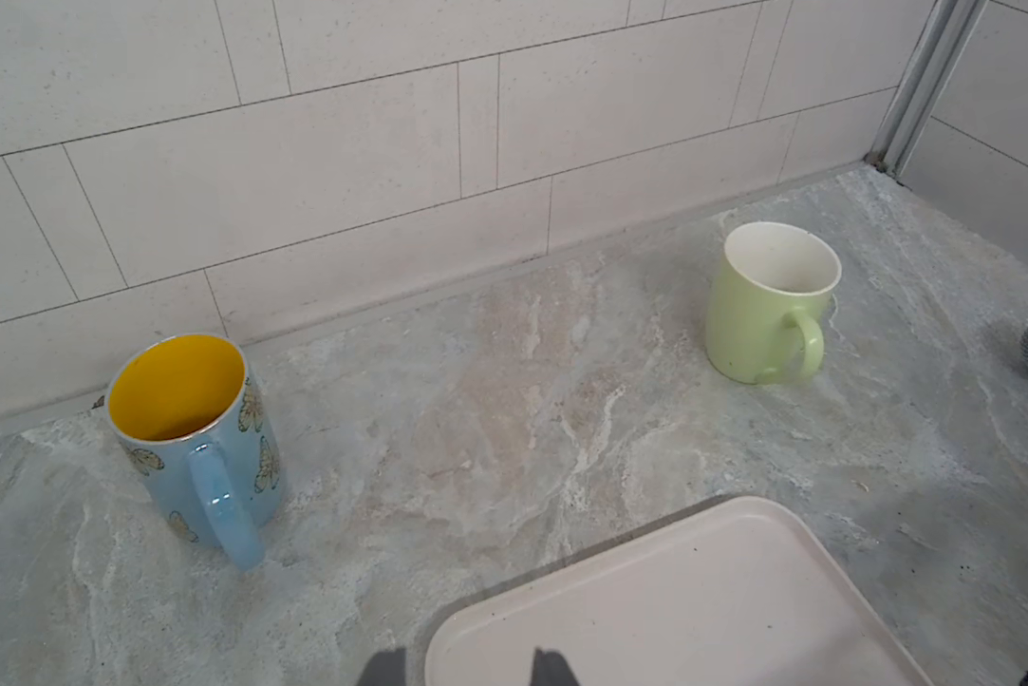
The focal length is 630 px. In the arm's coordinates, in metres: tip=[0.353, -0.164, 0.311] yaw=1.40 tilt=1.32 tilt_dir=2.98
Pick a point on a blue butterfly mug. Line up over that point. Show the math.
Blue butterfly mug: at (196, 438)
Spot straight below the gripper: below the image
Offset right in the image ≈ -0.150 m
Offset up in the image ≈ 0.195 m
Image right, in the arm's axes = (cos(yaw), sin(yaw)) = (cos(1.40), sin(1.40)) = (0.170, 0.985)
Image up, in the arm's axes = (-sin(yaw), cos(yaw)) = (-0.985, 0.170)
Move = offset right × image right + offset up × image up = -0.150 × (0.170, 0.985) + 0.195 × (-0.985, 0.170) = (-0.218, -0.115) m
New position = tip + move = (0.353, -0.164) + (-0.218, -0.115) = (0.135, -0.279) m
Distance to move = √((-0.218)² + (-0.115)²) = 0.246 m
Lined up to begin with (within 0.02 m)? 0.246 ≥ 0.02, so no
